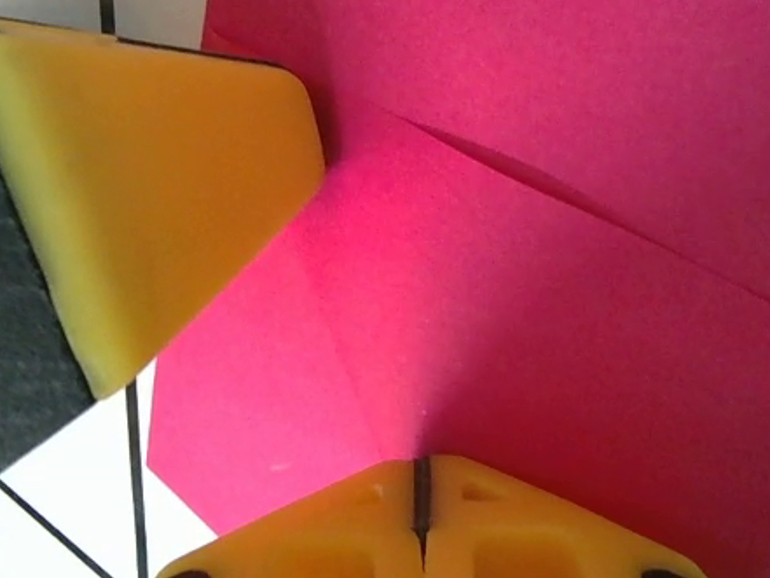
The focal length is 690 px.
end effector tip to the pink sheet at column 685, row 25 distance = 3 inches
